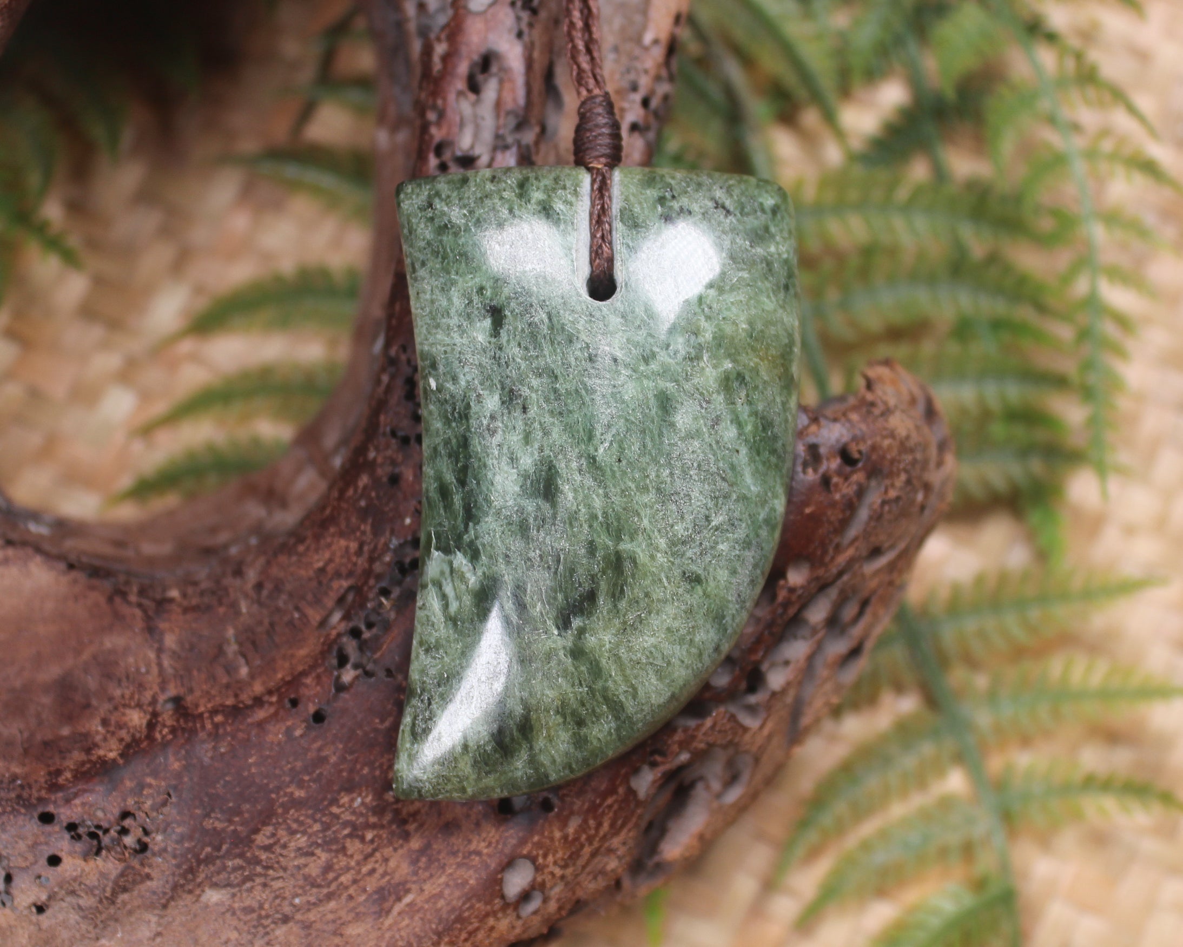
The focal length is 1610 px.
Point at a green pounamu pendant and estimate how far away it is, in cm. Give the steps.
Pixel: (588, 462)
Opposite edges: (517, 793), (640, 168)
Span in pixels = sqrt((640 - 517)^2 + (793 - 168)^2) = 637 px
True span: about 5.5 cm
Distance from the camera = focal length * true span / span in pixels = 1610 * 5.5 / 637 = 13.9 cm
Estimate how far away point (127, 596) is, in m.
0.148
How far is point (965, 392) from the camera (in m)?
0.204
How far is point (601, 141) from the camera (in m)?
0.142
